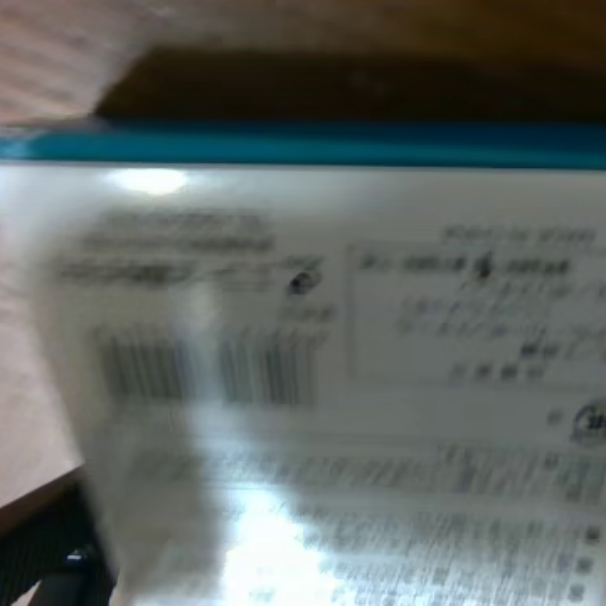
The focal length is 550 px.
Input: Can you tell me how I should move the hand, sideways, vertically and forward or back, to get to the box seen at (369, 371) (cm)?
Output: 0 to the left, 4 up, 2 back
